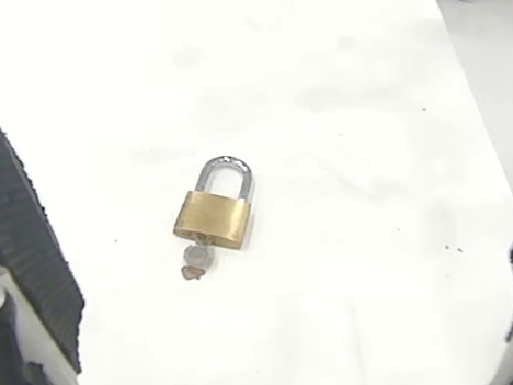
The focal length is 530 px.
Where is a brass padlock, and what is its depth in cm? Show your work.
Position in the image: (207, 217)
Endpoints: (190, 191), (249, 210)
Size in pixels = √((249 − 190)² + (210 − 191)²) = 62 px
True size ≈ 4.1 cm
Depth = focal length × true size ÷ size in pixels = 530 × 4.1 ÷ 62 = 35.0 cm
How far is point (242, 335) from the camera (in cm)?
29.7
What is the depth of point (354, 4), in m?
0.59
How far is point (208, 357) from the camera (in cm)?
28.5
